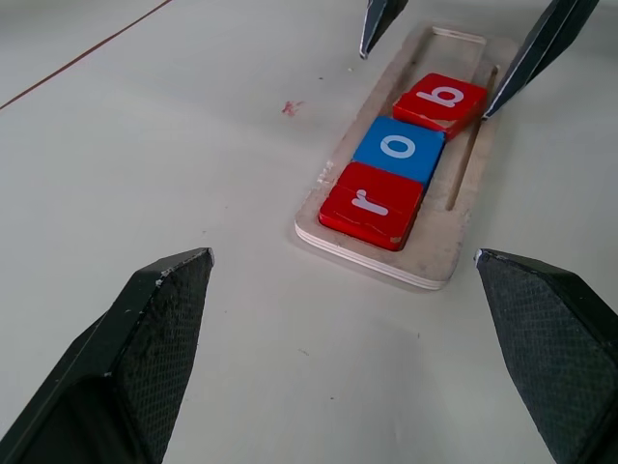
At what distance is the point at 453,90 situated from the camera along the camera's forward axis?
0.578 ft

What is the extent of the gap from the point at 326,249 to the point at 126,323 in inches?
3.30

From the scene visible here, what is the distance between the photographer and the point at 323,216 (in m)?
0.138

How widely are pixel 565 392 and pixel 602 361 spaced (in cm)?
1.2

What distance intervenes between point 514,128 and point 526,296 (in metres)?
0.120

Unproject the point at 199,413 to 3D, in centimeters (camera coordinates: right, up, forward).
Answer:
(-3.1, -5.0, 10.5)

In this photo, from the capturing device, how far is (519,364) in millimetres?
82

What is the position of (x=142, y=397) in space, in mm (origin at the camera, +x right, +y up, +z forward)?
(-27, -27, 62)

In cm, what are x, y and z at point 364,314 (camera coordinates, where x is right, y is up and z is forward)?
(1.8, -2.6, 12.4)

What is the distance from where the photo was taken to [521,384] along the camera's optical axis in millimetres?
81

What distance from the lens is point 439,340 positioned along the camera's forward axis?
0.120 metres

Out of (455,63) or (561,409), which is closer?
(561,409)

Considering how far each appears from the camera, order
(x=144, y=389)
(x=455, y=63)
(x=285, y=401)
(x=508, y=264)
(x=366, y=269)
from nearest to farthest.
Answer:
(x=144, y=389), (x=508, y=264), (x=285, y=401), (x=366, y=269), (x=455, y=63)

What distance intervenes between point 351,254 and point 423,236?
27 millimetres

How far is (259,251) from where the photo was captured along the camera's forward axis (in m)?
0.136

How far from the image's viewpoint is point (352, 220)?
13.6 centimetres

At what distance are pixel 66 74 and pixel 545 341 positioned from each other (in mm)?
235

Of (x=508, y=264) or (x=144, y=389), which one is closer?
(x=144, y=389)

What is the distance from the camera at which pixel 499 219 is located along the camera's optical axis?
0.142 metres

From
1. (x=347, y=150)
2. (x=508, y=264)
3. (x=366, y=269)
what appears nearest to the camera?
(x=508, y=264)

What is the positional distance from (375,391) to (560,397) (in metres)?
0.053

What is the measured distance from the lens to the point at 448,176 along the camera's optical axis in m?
0.153
